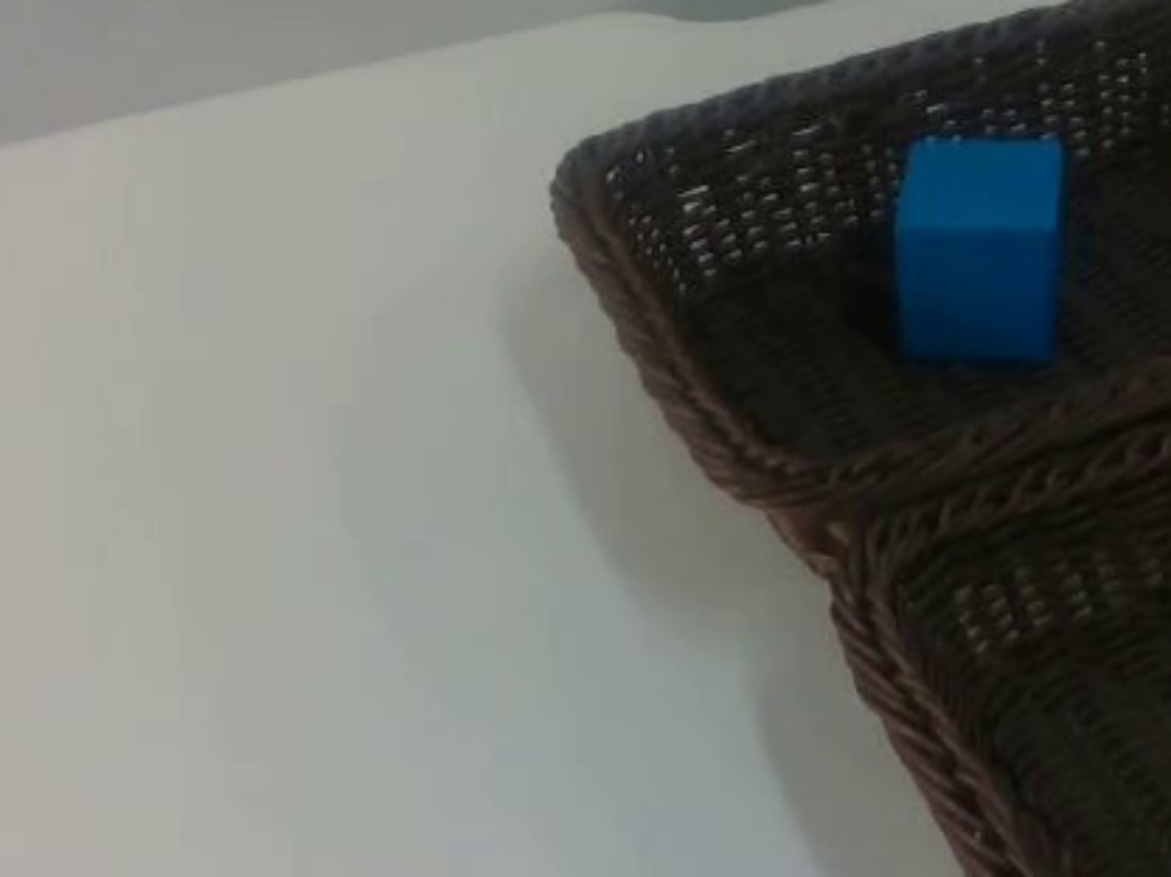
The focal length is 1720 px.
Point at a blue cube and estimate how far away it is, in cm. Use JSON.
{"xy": [981, 200], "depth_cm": 53.6}
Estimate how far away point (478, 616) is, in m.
0.526
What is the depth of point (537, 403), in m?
0.589
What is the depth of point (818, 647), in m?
0.514
